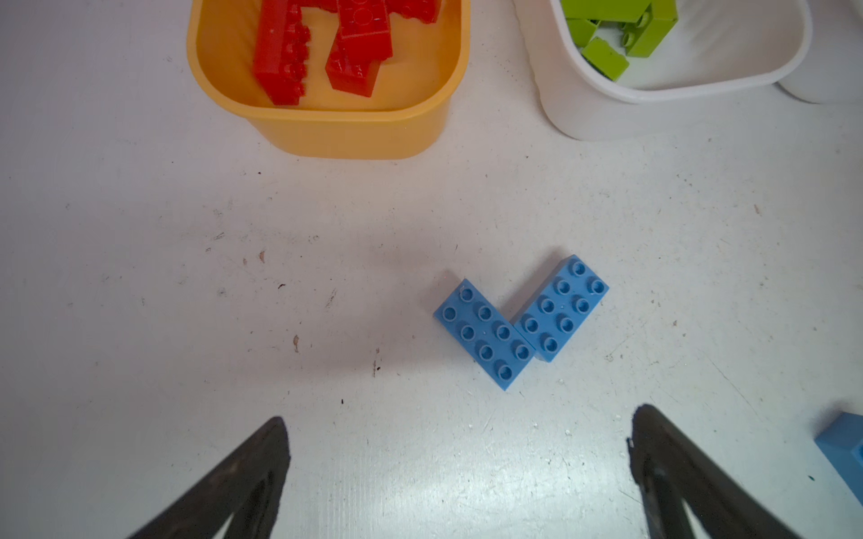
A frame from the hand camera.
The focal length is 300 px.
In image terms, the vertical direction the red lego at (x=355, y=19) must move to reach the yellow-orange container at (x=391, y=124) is down.
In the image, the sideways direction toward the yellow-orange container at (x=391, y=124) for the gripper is left.
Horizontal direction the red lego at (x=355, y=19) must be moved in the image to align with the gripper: right.
